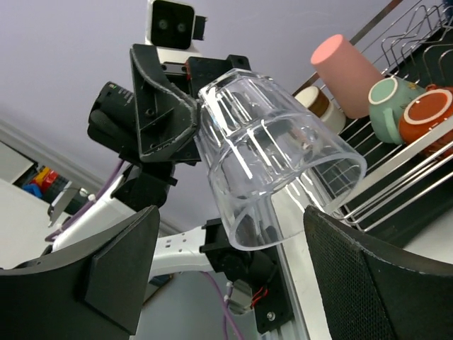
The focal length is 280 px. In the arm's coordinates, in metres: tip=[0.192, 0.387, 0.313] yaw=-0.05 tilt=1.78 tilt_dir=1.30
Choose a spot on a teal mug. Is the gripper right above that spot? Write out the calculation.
Teal mug: pixel (392, 93)
Where the gripper would land: (250, 223)
Offset right in the image ≈ 0.142 m
Offset up in the image ≈ 0.252 m
Image right, in the arm's axes = (cos(yaw), sin(yaw)) = (cos(-0.05), sin(-0.05)) = (0.999, -0.050)
Image up, in the arm's axes = (-sin(yaw), cos(yaw)) = (0.050, 0.999)
Move = offset right × image right + offset up × image up = 0.142 × (0.999, -0.050) + 0.252 × (0.050, 0.999) = (0.154, 0.245) m
Target = tip + move = (0.192, 0.387) + (0.154, 0.245) = (0.346, 0.632) m
Length of the move = √(0.154² + 0.245²) = 0.289 m
Lined up (within 0.02 m)? 0.289 ≥ 0.02, so no
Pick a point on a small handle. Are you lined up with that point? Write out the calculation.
Small handle: pixel (392, 129)
Where the gripper would land: (250, 223)
Offset right in the image ≈ 0.112 m
Offset up in the image ≈ 0.220 m
Image right, in the arm's axes = (cos(yaw), sin(yaw)) = (cos(-0.05), sin(-0.05)) = (0.999, -0.050)
Image up, in the arm's axes = (-sin(yaw), cos(yaw)) = (0.050, 0.999)
Move = offset right × image right + offset up × image up = 0.112 × (0.999, -0.050) + 0.220 × (0.050, 0.999) = (0.123, 0.214) m
Target = tip + move = (0.192, 0.387) + (0.123, 0.214) = (0.315, 0.601) m
Length of the move = √(0.123² + 0.214²) = 0.247 m
Lined up (within 0.02 m)? 0.247 ≥ 0.02, so no
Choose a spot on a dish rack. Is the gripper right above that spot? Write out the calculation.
Dish rack: pixel (405, 191)
Where the gripper would land: (250, 223)
Offset right in the image ≈ 0.075 m
Offset up in the image ≈ 0.159 m
Image right, in the arm's axes = (cos(yaw), sin(yaw)) = (cos(-0.05), sin(-0.05)) = (0.999, -0.050)
Image up, in the arm's axes = (-sin(yaw), cos(yaw)) = (0.050, 0.999)
Move = offset right × image right + offset up × image up = 0.075 × (0.999, -0.050) + 0.159 × (0.050, 0.999) = (0.083, 0.155) m
Target = tip + move = (0.192, 0.387) + (0.083, 0.155) = (0.275, 0.542) m
Length of the move = √(0.083² + 0.155²) = 0.176 m
Lined up (within 0.02 m)? 0.176 ≥ 0.02, so no
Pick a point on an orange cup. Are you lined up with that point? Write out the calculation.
Orange cup: pixel (432, 108)
Where the gripper would land: (250, 223)
Offset right in the image ≈ 0.152 m
Offset up in the image ≈ 0.185 m
Image right, in the arm's axes = (cos(yaw), sin(yaw)) = (cos(-0.05), sin(-0.05)) = (0.999, -0.050)
Image up, in the arm's axes = (-sin(yaw), cos(yaw)) = (0.050, 0.999)
Move = offset right × image right + offset up × image up = 0.152 × (0.999, -0.050) + 0.185 × (0.050, 0.999) = (0.161, 0.177) m
Target = tip + move = (0.192, 0.387) + (0.161, 0.177) = (0.353, 0.564) m
Length of the move = √(0.161² + 0.177²) = 0.239 m
Lined up (within 0.02 m)? 0.239 ≥ 0.02, so no
